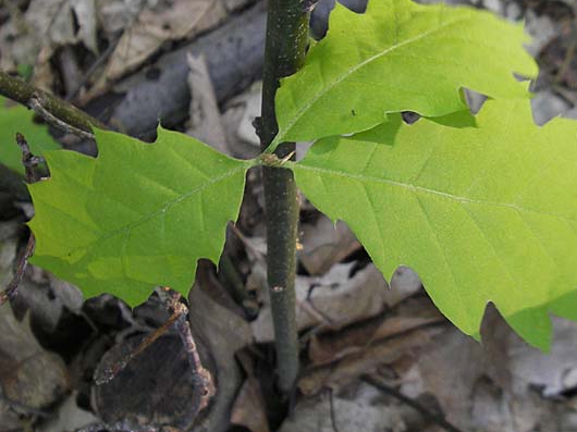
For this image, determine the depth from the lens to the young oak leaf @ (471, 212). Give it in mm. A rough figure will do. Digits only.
317
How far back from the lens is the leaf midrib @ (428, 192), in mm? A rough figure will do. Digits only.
316
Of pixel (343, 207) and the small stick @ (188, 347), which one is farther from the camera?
small stick @ (188, 347)
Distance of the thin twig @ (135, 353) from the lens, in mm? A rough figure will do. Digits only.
370
